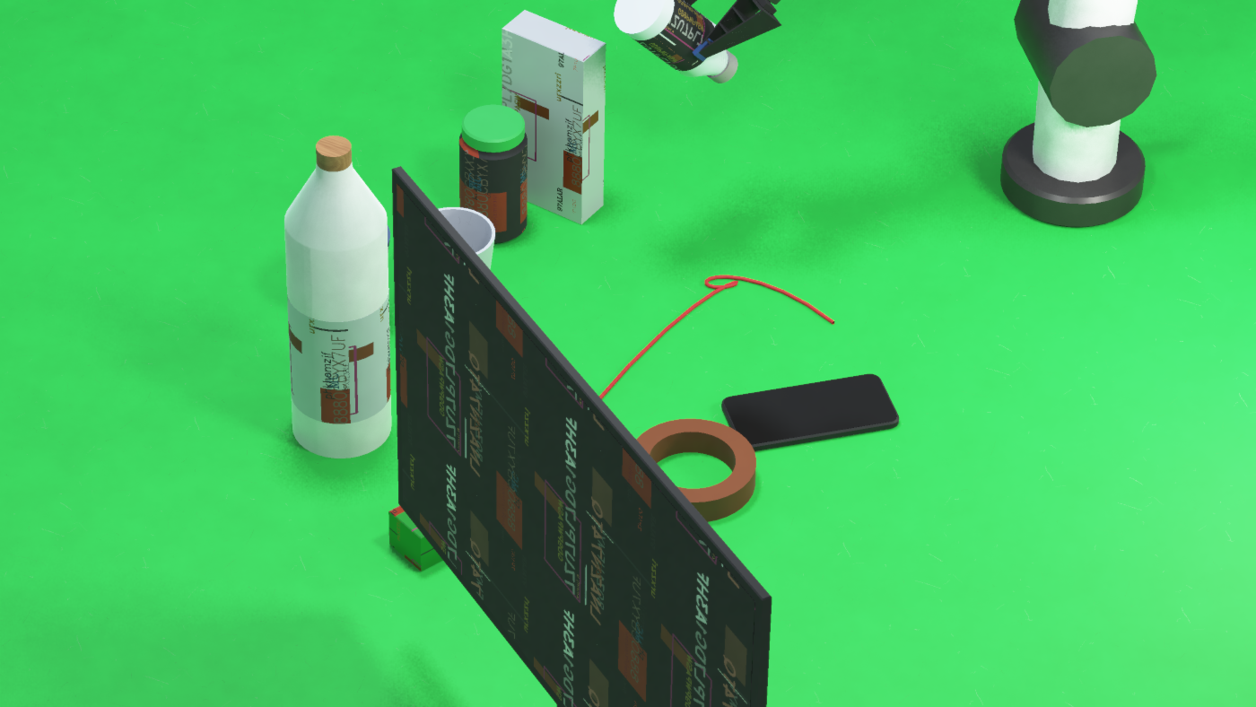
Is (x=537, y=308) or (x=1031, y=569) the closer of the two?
(x=1031, y=569)

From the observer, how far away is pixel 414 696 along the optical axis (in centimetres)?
382.7

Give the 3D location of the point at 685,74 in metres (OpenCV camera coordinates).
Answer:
(0.052, -0.252, 4.172)

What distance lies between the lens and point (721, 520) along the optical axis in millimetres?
4003

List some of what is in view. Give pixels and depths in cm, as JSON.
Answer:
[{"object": "box", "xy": [558, 111], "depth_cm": 425.6}]

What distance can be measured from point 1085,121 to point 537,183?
515 mm

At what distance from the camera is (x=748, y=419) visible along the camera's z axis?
4.096 metres

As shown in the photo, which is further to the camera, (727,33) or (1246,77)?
(1246,77)

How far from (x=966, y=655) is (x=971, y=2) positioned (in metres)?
0.954

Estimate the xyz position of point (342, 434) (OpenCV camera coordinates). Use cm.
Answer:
(-25.1, 7.1, 404.1)

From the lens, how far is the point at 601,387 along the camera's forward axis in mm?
4140

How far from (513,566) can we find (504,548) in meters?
0.017

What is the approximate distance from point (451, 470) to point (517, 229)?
642mm

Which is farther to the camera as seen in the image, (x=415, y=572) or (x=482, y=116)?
(x=482, y=116)

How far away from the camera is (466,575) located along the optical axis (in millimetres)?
3730

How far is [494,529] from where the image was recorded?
364.0 cm

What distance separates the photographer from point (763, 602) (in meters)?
3.223

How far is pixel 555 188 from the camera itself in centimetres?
431.5
